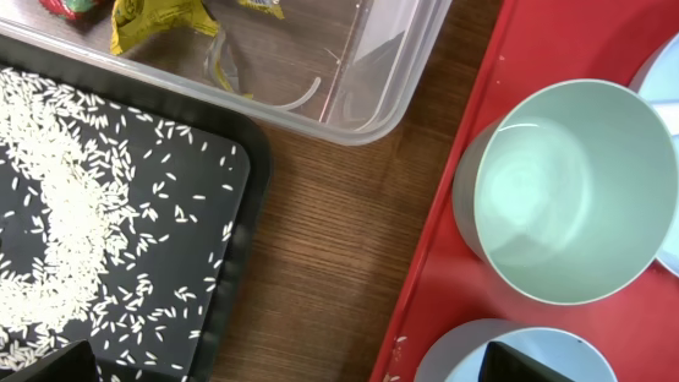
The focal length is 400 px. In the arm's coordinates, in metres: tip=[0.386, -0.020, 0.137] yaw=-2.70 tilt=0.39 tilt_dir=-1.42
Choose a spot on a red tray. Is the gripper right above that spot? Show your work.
Red tray: at (562, 38)
Going straight down, the gripper lands at: (262, 257)
Gap right in the image ≈ 0.186 m
Gap up in the image ≈ 0.136 m
Image right, in the arm's axes = (cos(yaw), sin(yaw)) = (cos(-2.70), sin(-2.70)) = (-0.904, -0.427)
Image up, in the arm's axes = (-sin(yaw), cos(yaw)) = (0.427, -0.904)
Move = gap right · image right + gap up · image up = 0.186 · (-0.904, -0.427) + 0.136 · (0.427, -0.904) = (-0.110, -0.202) m
Goal = tip + move = (0.386, -0.020) + (-0.110, -0.202) = (0.276, -0.222) m
Distance to move = √((-0.110)² + (-0.202)²) = 0.230 m
Lined up (within 0.02 m)? 0.230 ≥ 0.02, so no
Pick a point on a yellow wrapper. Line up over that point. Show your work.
Yellow wrapper: at (135, 28)
Going straight down, the gripper lands at: (262, 257)
Gap right in the image ≈ -0.060 m
Gap up in the image ≈ 0.112 m
Image right, in the arm's axes = (cos(yaw), sin(yaw)) = (cos(-2.70), sin(-2.70)) = (-0.904, -0.427)
Image up, in the arm's axes = (-sin(yaw), cos(yaw)) = (0.427, -0.904)
Move = gap right · image right + gap up · image up = -0.060 · (-0.904, -0.427) + 0.112 · (0.427, -0.904) = (0.102, -0.076) m
Goal = tip + move = (0.386, -0.020) + (0.102, -0.076) = (0.488, -0.096) m
Distance to move = √(0.102² + (-0.076)²) = 0.127 m
Lined up to begin with (within 0.02 m)? 0.127 ≥ 0.02, so no
